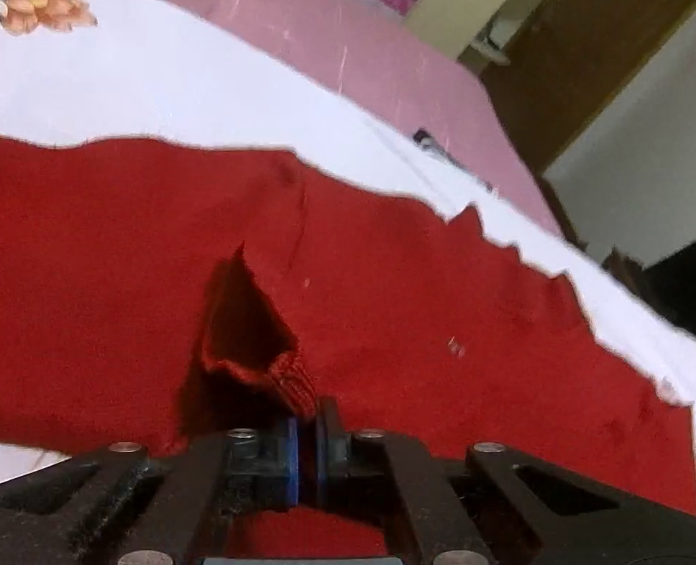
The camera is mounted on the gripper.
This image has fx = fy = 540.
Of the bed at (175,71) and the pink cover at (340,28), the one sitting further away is the pink cover.
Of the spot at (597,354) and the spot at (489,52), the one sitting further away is the spot at (489,52).
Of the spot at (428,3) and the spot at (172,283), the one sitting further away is the spot at (428,3).
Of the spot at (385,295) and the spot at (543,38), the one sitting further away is the spot at (543,38).
